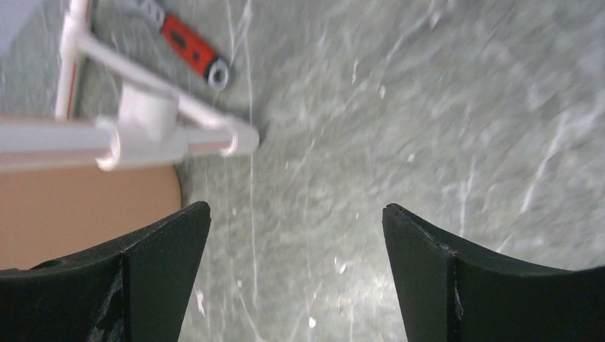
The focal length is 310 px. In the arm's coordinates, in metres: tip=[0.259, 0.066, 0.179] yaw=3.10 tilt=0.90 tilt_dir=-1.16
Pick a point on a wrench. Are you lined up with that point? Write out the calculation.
Wrench: pixel (190, 45)
Spot straight below the gripper: (388, 175)
Gap right in the image ≈ -0.239 m
Gap up in the image ≈ 0.149 m
Image right, in the arm's axes = (cos(yaw), sin(yaw)) = (cos(3.10), sin(3.10)) = (-0.999, 0.042)
Image up, in the arm's axes = (-sin(yaw), cos(yaw)) = (-0.042, -0.999)
Move = gap right * image right + gap up * image up = -0.239 * (-0.999, 0.042) + 0.149 * (-0.042, -0.999) = (0.233, -0.159) m
Goal = tip + move = (0.259, 0.066) + (0.233, -0.159) = (0.492, -0.093) m
Distance to move = sqrt(0.233^2 + (-0.159)^2) = 0.282 m
Lined up (within 0.02 m)? 0.282 >= 0.02, so no
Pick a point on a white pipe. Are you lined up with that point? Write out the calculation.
White pipe: pixel (41, 145)
Spot straight below the gripper: (388, 175)
Gap right in the image ≈ -0.133 m
Gap up in the image ≈ 0.029 m
Image right, in the arm's axes = (cos(yaw), sin(yaw)) = (cos(3.10), sin(3.10)) = (-0.999, 0.042)
Image up, in the arm's axes = (-sin(yaw), cos(yaw)) = (-0.042, -0.999)
Move = gap right * image right + gap up * image up = -0.133 * (-0.999, 0.042) + 0.029 * (-0.042, -0.999) = (0.132, -0.035) m
Goal = tip + move = (0.259, 0.066) + (0.132, -0.035) = (0.391, 0.031) m
Distance to move = sqrt(0.132^2 + (-0.035)^2) = 0.137 m
Lined up (within 0.02 m)? 0.137 >= 0.02, so no
